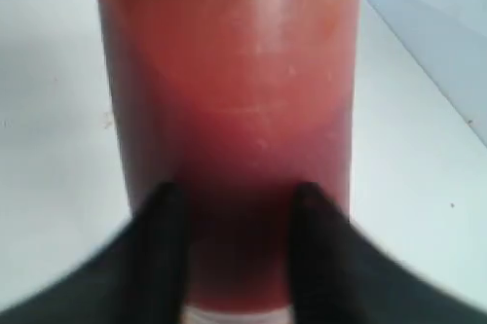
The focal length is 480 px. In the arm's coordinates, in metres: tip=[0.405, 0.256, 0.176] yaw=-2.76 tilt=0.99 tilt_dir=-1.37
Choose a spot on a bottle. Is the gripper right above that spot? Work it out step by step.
Bottle: at (231, 69)
Where the gripper would land: (236, 242)
Gap right in the picture ≈ -0.013 m
Gap up in the picture ≈ 0.020 m
Picture right, in the arm's axes = (cos(yaw), sin(yaw)) = (cos(-2.76), sin(-2.76)) = (-0.928, -0.372)
Picture up, in the arm's axes = (-sin(yaw), cos(yaw)) = (0.372, -0.928)
Move = gap right · picture right + gap up · picture up = -0.013 · (-0.928, -0.372) + 0.020 · (0.372, -0.928) = (0.020, -0.014) m
Target = tip + move = (0.405, 0.256) + (0.020, -0.014) = (0.425, 0.242) m
Length of the move = √(0.020² + (-0.014)²) = 0.024 m
Lined up (within 0.02 m)? 0.024 ≥ 0.02, so no
